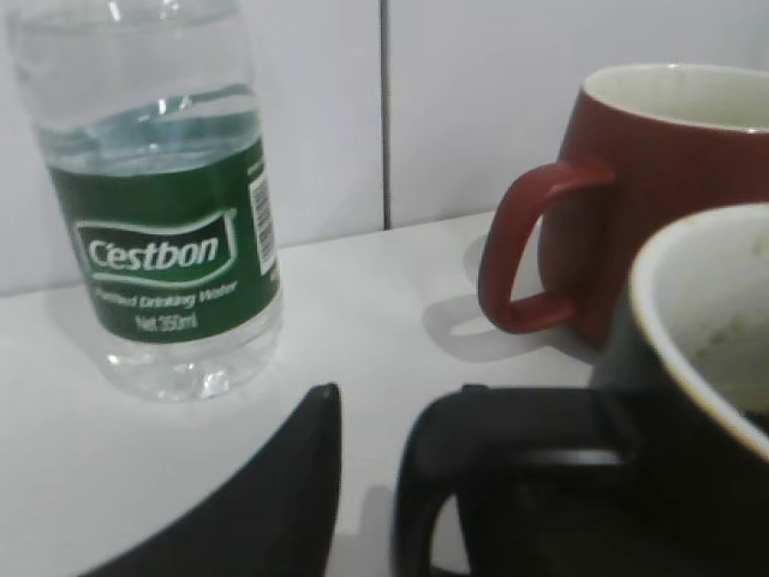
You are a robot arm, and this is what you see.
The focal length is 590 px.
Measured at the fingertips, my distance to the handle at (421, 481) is 36 mm.
